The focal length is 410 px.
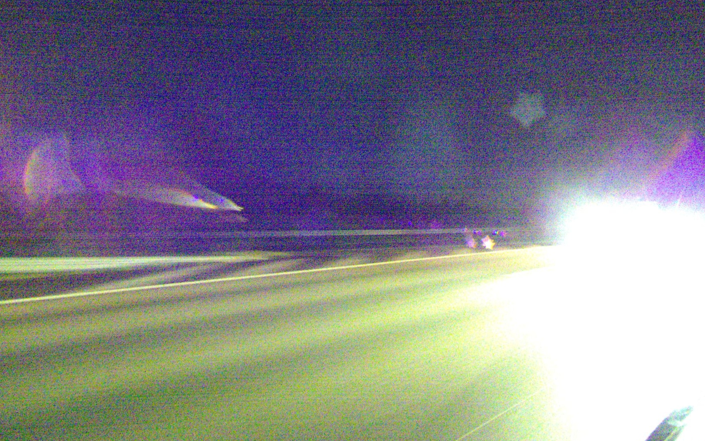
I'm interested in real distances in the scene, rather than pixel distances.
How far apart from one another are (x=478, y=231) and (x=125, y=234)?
2539 centimetres

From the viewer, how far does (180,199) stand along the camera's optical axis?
25.0m

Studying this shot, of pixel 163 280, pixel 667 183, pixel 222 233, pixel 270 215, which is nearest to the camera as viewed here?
pixel 163 280

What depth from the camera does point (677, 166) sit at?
7534 centimetres

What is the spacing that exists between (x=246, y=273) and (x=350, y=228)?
694 inches

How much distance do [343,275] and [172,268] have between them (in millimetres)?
5041

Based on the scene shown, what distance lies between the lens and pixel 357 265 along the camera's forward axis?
12539 mm

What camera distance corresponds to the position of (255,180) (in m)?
26.2

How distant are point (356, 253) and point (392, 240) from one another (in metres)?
10.9

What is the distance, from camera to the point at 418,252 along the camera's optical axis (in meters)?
16.7

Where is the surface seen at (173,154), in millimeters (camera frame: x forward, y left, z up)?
(23733, 10442, 3695)

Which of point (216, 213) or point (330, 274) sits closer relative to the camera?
point (330, 274)

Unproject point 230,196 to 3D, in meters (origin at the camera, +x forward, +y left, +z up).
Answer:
(25.64, 7.68, 1.44)

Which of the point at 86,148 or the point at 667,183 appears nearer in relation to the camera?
the point at 86,148

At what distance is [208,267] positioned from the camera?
38.8 feet

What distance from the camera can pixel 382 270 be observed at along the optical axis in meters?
11.4

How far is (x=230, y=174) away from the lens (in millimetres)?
25240

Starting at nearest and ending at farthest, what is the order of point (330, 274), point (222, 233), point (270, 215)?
point (330, 274) → point (222, 233) → point (270, 215)

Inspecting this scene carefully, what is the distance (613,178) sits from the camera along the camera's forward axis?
219ft

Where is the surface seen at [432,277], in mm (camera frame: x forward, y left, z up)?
(10096, -1950, -1329)

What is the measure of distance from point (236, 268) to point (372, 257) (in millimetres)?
5041

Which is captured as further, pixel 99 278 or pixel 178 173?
pixel 178 173

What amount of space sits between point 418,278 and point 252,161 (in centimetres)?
1898
